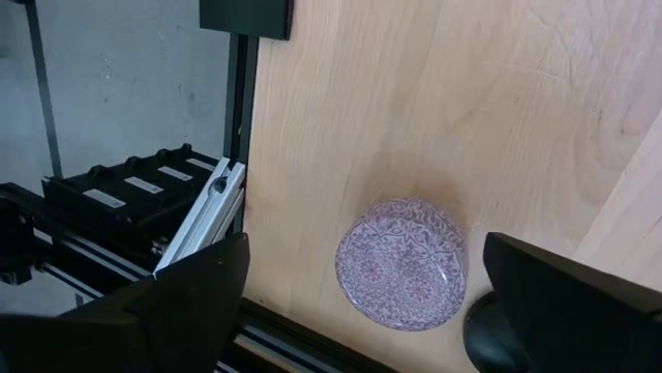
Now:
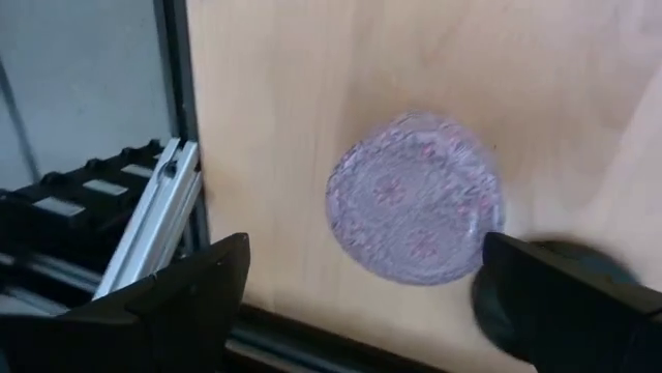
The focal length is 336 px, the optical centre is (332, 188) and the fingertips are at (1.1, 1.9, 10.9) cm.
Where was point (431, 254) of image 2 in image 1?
[425, 298]
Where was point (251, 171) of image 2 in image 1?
[289, 195]
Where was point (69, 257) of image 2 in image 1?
[106, 244]
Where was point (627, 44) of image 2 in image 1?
[605, 143]
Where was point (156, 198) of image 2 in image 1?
[206, 206]
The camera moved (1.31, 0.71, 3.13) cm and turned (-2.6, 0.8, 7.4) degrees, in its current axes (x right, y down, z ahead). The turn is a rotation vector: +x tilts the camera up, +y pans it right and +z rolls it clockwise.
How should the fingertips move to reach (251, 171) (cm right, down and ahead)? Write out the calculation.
Match in image 1: (289, 195)
Lens distortion: small
Corrected for the turn = (289, 195) rotated by (2.6, -0.8, -7.4) degrees = (285, 186)
Disparity in x = 285 - 251 = 34 px
Pixels from centre = 285 - 332 = -47 px
Depth = (focal length * move right - pixels from centre * move ahead) / disparity = (336 * 1.31 - (-47) * 3.13) / 34 = (440.16 - (-147.11)) / 34 = 587.27 / 34 = 17.3 cm
Right of the camera = (x - centre x) * depth / focal length = (251 - 332) * 17.3 / 336 = -4.2 cm
Down from the camera = (y - centre y) * depth / focal length = (171 - 188) * 17.3 / 336 = -0.9 cm
From the fingertips = (right, down, depth) - fingertips = (-4.2, -0.9, 17.3) - (1.1, 1.9, 10.9) = (-5.3, -2.8, 6.4) cm
Would the fingertips close on that exact spot? no
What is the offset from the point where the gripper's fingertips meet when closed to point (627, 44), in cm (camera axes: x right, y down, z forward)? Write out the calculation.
Match in image 1: (605, 143)
Lens distortion: small
Corrected for the turn = (605, 143) rotated by (2.6, -0.8, -7.4) degrees = (591, 93)
Disparity in y = 93 - 44 = 49 px
Pixels from centre = 93 - 188 = -95 px
Depth = (focal length * move down - pixels from centre * move ahead) / disparity = (336 * 0.71 - (-95) * 3.13) / 49 = (238.56 - (-297.35)) / 49 = 535.91 / 49 = 10.9 cm
Right of the camera ≈ 9.7 cm
Down from the camera ≈ -4.8 cm
From the fingertips = (right, down, depth) - fingertips = (9.7, -4.8, 10.9) - (1.1, 1.9, 10.9) = (8.6, -6.7, 0.0) cm
Would the fingertips close on that exact spot? no
